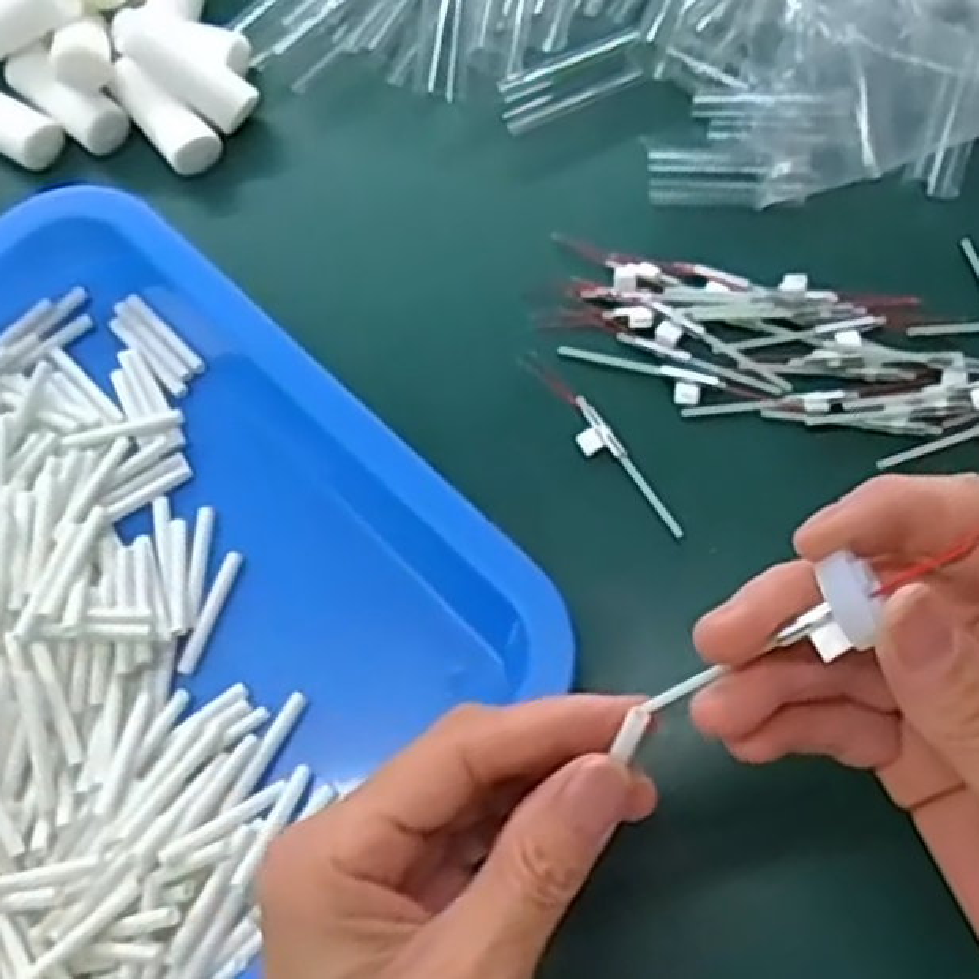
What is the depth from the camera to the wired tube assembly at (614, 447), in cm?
39.6
